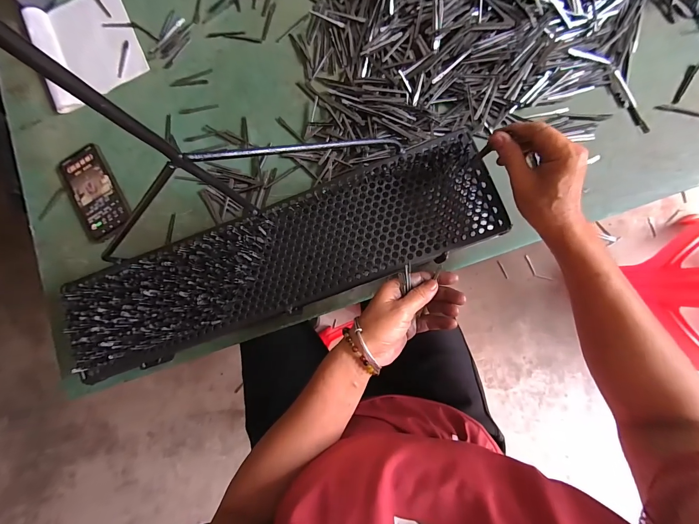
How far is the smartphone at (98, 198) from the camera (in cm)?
49.1
